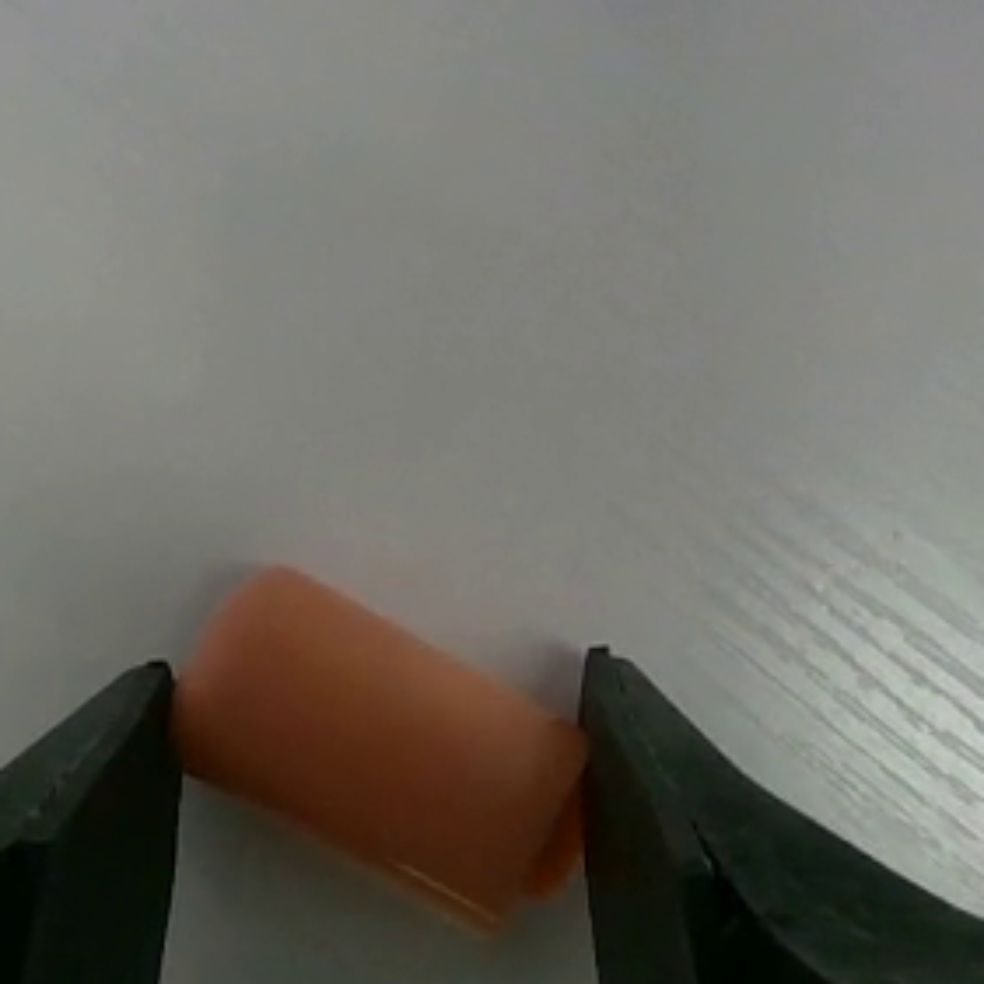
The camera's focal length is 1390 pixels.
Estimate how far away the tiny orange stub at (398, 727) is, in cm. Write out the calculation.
Actual span ≈ 2.1 cm
Endpoints: (338, 845), (437, 652)
Apparent span = √((437 - 338)² + (845 - 652)²) = 217 px
Depth = focal length × actual span / apparent span = 1390 × 2.1 / 217 = 13.5 cm
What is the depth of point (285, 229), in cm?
15.5
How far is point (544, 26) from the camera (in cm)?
15.6
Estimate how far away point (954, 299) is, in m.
0.149
